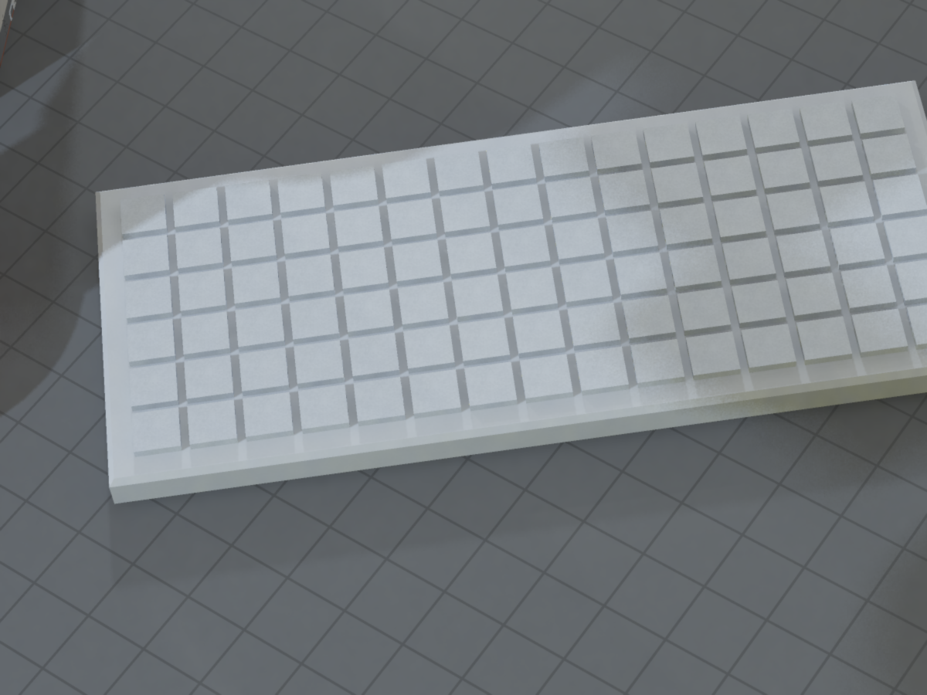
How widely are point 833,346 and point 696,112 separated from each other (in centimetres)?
11.7

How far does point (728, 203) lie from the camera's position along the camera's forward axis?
97.8 cm

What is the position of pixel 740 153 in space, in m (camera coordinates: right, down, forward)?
(0.099, -0.069, 0.994)

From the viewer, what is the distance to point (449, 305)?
96.4 centimetres

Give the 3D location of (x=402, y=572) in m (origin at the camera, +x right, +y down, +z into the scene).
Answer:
(-0.020, 0.074, 0.918)

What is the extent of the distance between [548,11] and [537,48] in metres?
0.019

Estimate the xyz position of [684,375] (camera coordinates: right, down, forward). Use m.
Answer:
(0.075, 0.010, 0.939)

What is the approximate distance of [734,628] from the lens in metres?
0.896

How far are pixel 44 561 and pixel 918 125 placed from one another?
0.346 meters

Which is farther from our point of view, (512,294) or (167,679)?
(512,294)

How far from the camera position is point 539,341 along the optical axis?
0.948m

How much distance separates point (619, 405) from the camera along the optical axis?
93.4 cm

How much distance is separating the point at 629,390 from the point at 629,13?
186 mm

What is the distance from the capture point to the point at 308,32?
1065mm

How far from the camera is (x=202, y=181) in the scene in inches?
39.60

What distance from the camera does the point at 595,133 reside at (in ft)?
3.299

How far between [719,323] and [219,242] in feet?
0.591

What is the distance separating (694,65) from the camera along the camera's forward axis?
1040 mm
